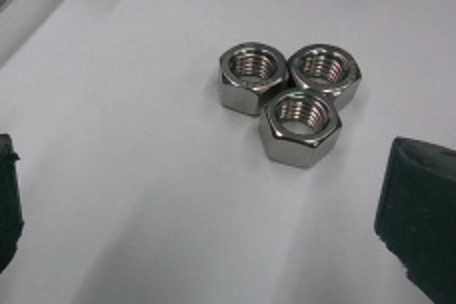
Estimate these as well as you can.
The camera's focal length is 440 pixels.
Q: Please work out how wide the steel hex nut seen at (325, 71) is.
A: 2.2 centimetres
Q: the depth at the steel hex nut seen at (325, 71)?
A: 14.3 centimetres
